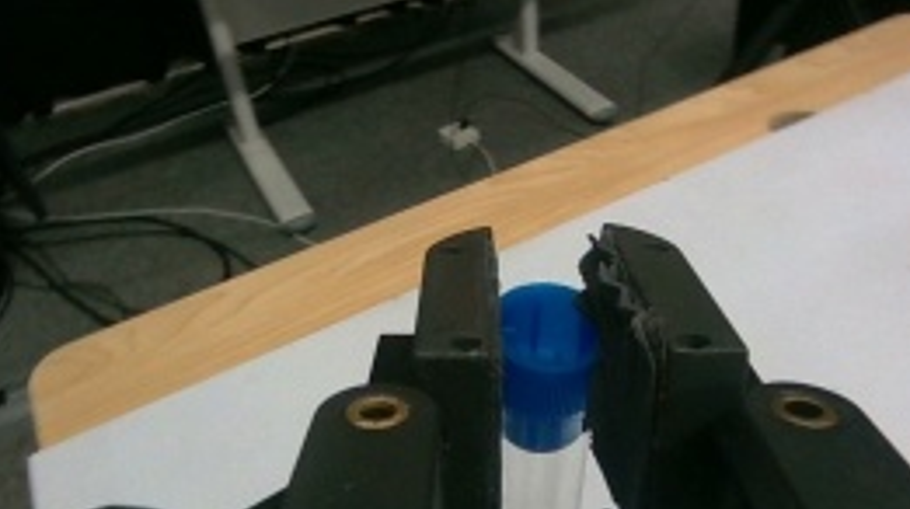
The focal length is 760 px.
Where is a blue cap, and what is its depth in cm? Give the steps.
Location: (549, 336)
Opposite edges: (549, 284), (549, 451)
Apparent span = 451 − 284 = 167 px
Physical span ≈ 2.1 cm
Depth = focal length × physical span / apparent span = 760 × 2.1 / 167 = 9.6 cm
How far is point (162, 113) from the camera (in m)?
1.898
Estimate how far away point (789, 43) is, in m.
1.610
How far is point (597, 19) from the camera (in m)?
2.174
